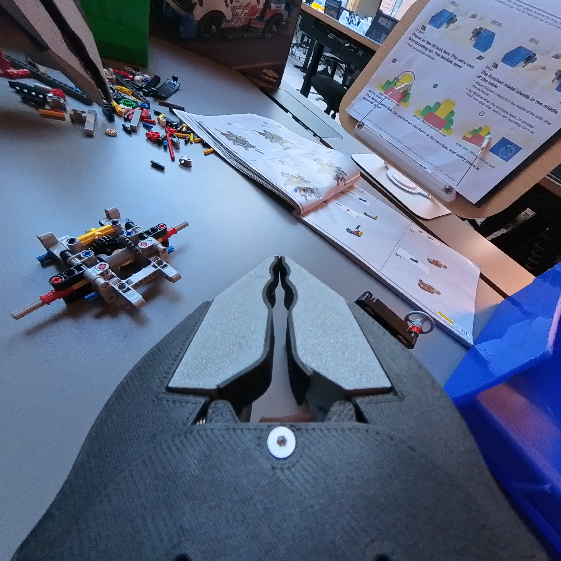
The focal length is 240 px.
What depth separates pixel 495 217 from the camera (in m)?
1.72

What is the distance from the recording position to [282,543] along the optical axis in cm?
3.8

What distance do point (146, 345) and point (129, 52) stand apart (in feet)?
1.84

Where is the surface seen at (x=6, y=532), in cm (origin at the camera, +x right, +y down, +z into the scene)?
(-12.1, 11.1, 10.4)

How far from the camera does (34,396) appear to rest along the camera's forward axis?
0.13 m

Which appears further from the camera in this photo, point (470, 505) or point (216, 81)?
point (216, 81)

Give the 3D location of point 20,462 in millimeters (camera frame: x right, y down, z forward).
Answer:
(-129, 91, 117)

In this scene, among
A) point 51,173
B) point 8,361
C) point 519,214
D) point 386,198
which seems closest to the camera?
point 8,361

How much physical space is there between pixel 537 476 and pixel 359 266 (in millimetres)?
219

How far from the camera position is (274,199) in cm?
33.2

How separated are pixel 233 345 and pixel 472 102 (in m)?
0.52

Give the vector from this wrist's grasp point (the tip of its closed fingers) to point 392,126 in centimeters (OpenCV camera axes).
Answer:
(19.7, -25.6, 26.0)

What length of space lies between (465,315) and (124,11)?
699 mm

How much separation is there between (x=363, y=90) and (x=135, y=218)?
0.46 m

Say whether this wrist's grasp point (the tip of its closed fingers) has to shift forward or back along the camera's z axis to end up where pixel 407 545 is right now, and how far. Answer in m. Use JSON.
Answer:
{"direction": "back", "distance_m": 0.115}

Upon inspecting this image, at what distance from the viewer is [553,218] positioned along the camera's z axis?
1258 millimetres

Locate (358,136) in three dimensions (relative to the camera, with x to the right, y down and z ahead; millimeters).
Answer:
(143, -264, 431)

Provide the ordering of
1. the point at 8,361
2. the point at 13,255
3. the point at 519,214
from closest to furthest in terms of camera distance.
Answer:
the point at 8,361, the point at 13,255, the point at 519,214

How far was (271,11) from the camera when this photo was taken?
0.56m

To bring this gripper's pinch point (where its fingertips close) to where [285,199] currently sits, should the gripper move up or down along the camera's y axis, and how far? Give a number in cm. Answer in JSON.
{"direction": "up", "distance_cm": 9.6}

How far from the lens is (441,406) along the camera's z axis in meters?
0.06

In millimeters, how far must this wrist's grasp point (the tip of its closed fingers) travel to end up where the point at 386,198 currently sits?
401

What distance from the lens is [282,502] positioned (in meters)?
0.04

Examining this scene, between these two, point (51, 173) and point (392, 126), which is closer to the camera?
point (51, 173)

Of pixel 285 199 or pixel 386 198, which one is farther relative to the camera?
pixel 386 198

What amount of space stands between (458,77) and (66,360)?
0.60m

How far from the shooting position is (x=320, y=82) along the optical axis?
207.8cm
